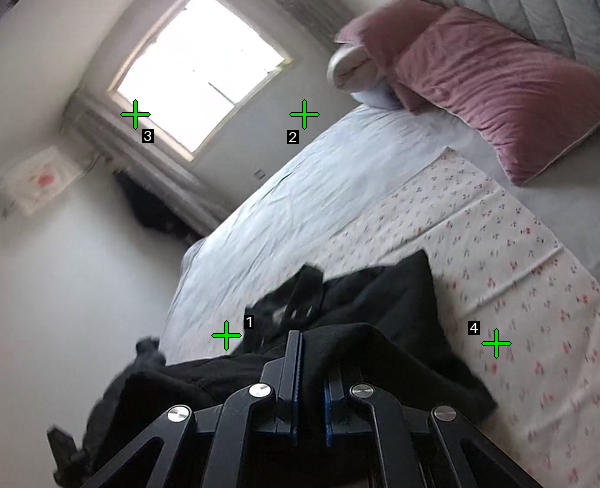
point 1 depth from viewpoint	0.76 m
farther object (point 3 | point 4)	point 3
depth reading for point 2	2.23 m
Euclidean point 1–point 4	0.71 m
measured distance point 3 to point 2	1.70 m
